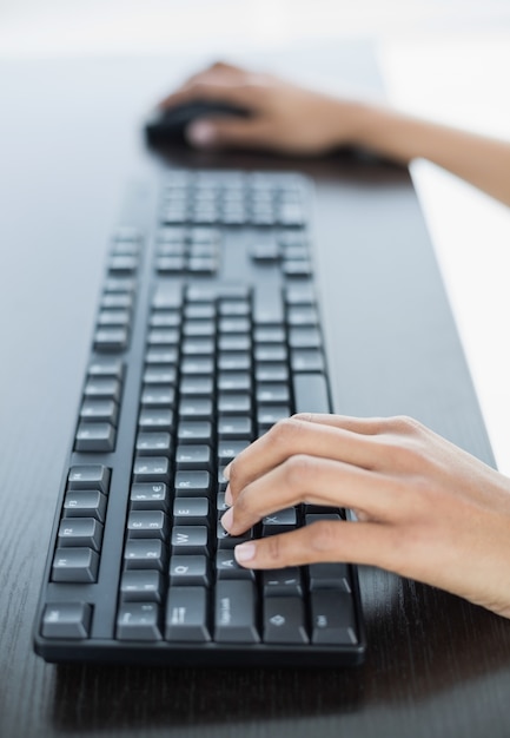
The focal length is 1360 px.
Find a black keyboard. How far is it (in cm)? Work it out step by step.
Position in the image: (180, 434)
Edges: (173, 660), (219, 172)
Apparent size = √((219 − 173)² + (660 − 172)²) = 490 px
True size ≈ 26.3 cm
Depth = focal length × true size ÷ apparent size = 1360 × 26.3 ÷ 490 = 73.0 cm
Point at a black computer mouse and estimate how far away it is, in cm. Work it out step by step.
Position in the image: (184, 117)
Edges: (145, 131), (246, 110)
Apparent size = √((246 − 145)² + (131 − 110)²) = 103 px
True size ≈ 8.0 cm
Depth = focal length × true size ÷ apparent size = 1360 × 8.0 ÷ 103 = 105.6 cm
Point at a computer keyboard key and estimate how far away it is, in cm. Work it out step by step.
Position in the image: (187, 614)
Edges: (186, 587), (187, 640)
Apparent size = √((187 − 186)² + (640 − 587)²) = 53 px
True size ≈ 2.5 cm
Depth = focal length × true size ÷ apparent size = 1360 × 2.5 ÷ 53 = 64.2 cm
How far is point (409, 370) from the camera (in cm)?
79.2
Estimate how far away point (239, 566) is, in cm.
64.8
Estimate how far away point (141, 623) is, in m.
0.625
